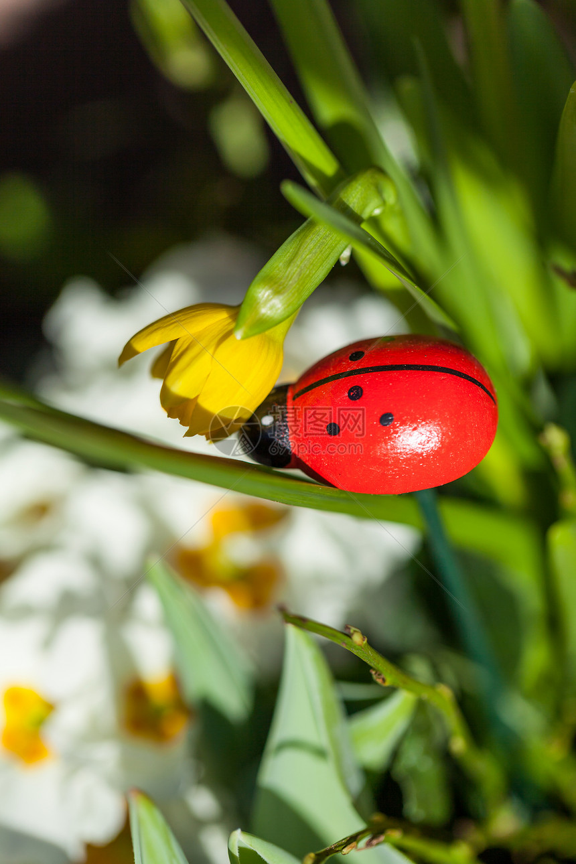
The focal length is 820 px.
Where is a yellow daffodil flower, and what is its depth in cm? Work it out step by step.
Position in the image: (209, 367)
Opposite edges: (130, 339), (272, 386)
Size in the image = sqrt((272 - 130)^2 + (386 - 339)^2) = 150 px
Real size ≈ 2.5 cm
Depth = focal length * real size / size in the image = 820 * 2.5 / 150 = 13.7 cm
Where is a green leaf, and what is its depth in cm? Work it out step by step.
Position in the image: (362, 244)
Opposite edges: (284, 181), (455, 325)
Size in the image = sqrt((455 - 284)^2 + (325 - 181)^2) = 224 px
Real size ≈ 3.4 cm
Depth = focal length * real size / size in the image = 820 * 3.4 / 224 = 12.4 cm
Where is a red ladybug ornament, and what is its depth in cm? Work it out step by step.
Position in the image: (381, 416)
Opposite edges: (242, 435), (497, 402)
Size in the image = sqrt((497 - 242)^2 + (435 - 402)^2) = 257 px
Real size ≈ 4.3 cm
Depth = focal length * real size / size in the image = 820 * 4.3 / 257 = 13.7 cm
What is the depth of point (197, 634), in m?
0.20
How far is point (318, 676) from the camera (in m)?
0.17
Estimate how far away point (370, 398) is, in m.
0.14
